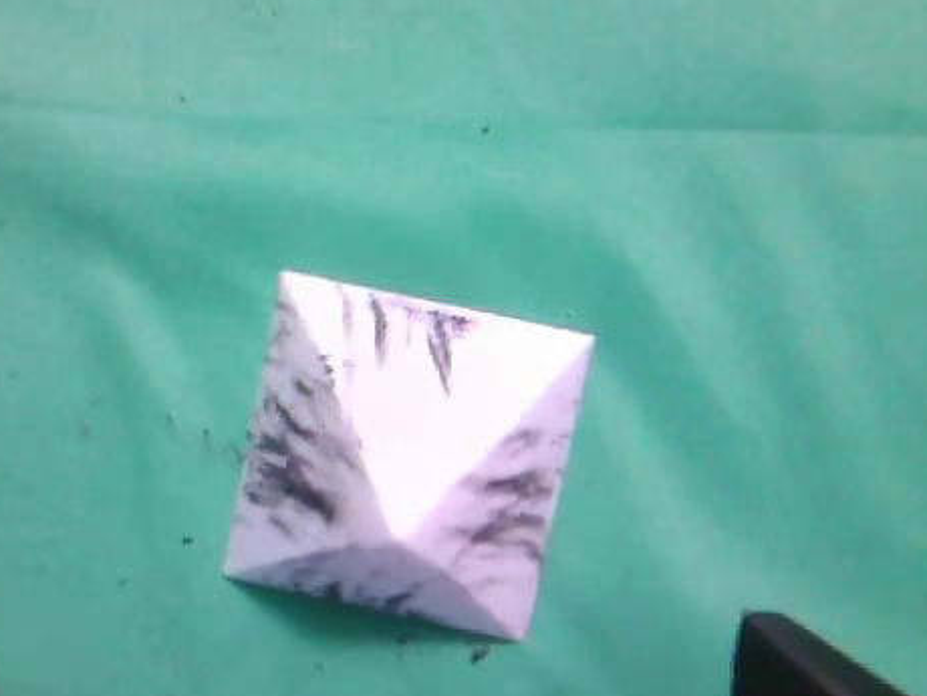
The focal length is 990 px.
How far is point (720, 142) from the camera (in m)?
0.181
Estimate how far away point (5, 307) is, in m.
0.192
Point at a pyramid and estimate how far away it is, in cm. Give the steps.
Position in the image: (410, 465)
Endpoints: (373, 612), (439, 302)
Size in the image = sqrt((439 - 373)^2 + (612 - 302)^2) = 317 px
True size ≈ 6.1 cm
Depth = focal length * true size / size in the image = 990 * 6.1 / 317 = 19.1 cm
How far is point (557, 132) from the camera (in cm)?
18.3
